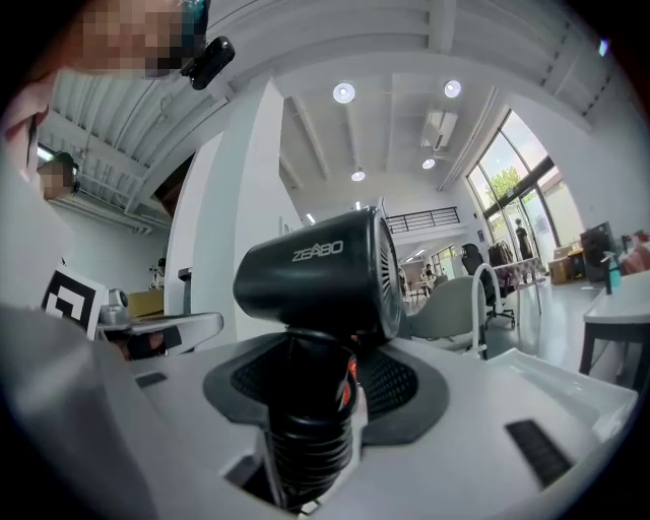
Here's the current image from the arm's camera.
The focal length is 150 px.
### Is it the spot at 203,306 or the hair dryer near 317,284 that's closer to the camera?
Of the spot at 203,306 and the hair dryer near 317,284, the camera is closer to the hair dryer near 317,284.

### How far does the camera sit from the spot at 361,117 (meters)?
From the viewpoint of this photo, the spot at 361,117 is 3.37 metres away.

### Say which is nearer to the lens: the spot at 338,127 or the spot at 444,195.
Of the spot at 338,127 and the spot at 444,195, the camera is closer to the spot at 338,127.

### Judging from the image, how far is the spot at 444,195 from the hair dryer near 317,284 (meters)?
The direct distance between the spot at 444,195 and the hair dryer near 317,284 works out to 7.20 metres.

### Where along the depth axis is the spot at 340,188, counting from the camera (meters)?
The z-distance from the camera to the spot at 340,188 is 5.79 metres.

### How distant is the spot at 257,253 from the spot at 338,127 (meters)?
The segment joining the spot at 338,127 and the spot at 257,253 has a length of 5.49 metres.

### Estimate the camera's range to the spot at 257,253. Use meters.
Along the camera's viewing axis, the spot at 257,253 is 0.11 metres out.

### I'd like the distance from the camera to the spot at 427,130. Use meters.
Measured from the camera, the spot at 427,130 is 3.23 metres away.

